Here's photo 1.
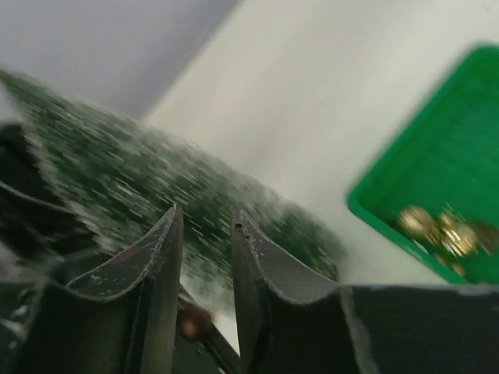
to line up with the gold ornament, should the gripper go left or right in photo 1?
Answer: Right
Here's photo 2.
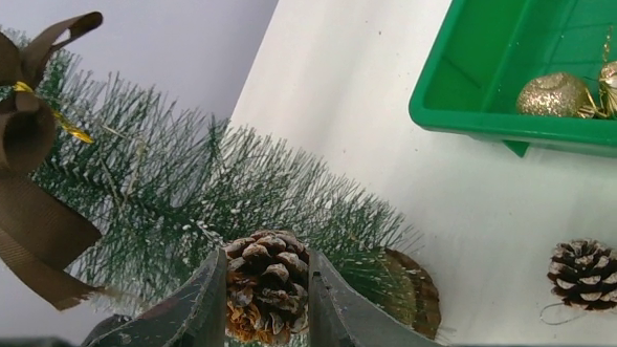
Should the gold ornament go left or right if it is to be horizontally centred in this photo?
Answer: Left
